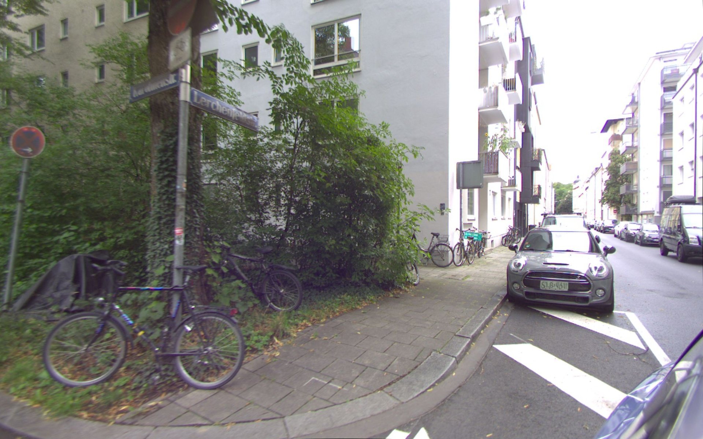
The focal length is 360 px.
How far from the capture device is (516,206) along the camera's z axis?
26282 mm

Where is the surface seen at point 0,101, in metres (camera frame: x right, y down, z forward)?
(-7.18, -2.27, 7.54)

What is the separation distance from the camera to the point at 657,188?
40.1 m

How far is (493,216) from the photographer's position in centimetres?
1972

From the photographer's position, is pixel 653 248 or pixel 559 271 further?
pixel 653 248

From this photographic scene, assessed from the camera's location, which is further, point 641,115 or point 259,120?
point 641,115

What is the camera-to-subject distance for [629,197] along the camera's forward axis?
197 feet

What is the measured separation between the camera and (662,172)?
3962cm

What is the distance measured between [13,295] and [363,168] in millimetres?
5361

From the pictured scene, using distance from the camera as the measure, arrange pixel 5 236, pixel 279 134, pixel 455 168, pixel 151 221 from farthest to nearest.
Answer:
pixel 455 168 → pixel 279 134 → pixel 5 236 → pixel 151 221

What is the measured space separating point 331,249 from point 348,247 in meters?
0.79

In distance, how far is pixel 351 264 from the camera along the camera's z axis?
744cm

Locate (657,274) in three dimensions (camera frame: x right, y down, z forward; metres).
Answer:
(8.75, 1.62, 10.26)

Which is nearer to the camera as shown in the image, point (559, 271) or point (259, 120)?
point (259, 120)

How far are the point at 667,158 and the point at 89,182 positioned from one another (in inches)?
2031

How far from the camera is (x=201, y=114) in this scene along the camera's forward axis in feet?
14.4

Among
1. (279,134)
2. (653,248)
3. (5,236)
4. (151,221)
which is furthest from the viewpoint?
(653,248)

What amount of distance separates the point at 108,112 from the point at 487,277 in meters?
8.47

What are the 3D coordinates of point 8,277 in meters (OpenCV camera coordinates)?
(-4.43, 0.78, 4.77)

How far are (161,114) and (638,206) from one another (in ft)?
193

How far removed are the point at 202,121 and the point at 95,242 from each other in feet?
11.5

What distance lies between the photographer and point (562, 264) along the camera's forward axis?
245 inches

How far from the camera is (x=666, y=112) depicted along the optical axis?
3948 cm
